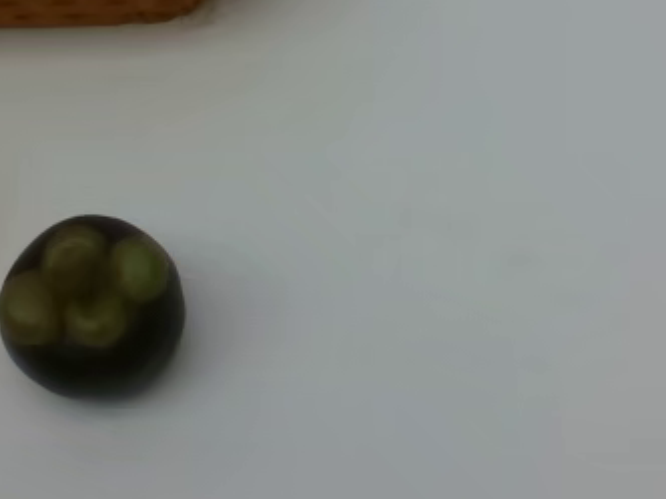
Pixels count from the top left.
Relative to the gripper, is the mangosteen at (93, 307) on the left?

Yes.

